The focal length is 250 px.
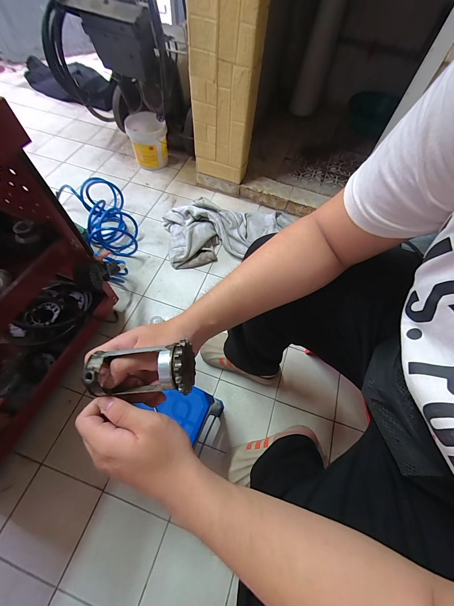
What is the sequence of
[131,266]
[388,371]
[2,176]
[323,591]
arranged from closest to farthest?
[323,591] → [388,371] → [2,176] → [131,266]

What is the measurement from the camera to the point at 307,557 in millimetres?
214

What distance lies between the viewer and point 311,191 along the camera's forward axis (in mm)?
1324

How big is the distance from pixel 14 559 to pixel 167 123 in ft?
5.76

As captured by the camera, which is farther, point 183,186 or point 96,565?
point 183,186

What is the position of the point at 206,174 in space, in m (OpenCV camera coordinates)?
(-0.106, -0.667, 1.305)

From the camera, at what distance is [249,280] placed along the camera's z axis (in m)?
0.34

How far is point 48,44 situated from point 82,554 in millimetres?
1768

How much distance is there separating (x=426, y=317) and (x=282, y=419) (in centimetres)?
68.8

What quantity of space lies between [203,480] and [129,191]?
1395 mm

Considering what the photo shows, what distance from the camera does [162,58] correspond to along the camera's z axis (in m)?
1.04

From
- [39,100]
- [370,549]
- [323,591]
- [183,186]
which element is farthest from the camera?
[39,100]

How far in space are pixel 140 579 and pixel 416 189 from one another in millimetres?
980

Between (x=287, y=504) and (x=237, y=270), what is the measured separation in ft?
0.91

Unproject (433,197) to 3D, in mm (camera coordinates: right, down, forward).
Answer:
(173, -88, 210)

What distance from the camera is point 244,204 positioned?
132.4cm

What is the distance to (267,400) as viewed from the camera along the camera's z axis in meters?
0.85

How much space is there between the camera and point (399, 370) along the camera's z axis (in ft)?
1.04

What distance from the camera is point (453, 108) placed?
0.571 feet

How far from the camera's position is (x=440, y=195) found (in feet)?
0.68

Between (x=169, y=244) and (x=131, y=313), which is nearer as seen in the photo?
(x=131, y=313)

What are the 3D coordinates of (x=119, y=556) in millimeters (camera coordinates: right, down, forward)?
(-280, 663, 657)

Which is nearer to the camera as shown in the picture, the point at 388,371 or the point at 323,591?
the point at 323,591
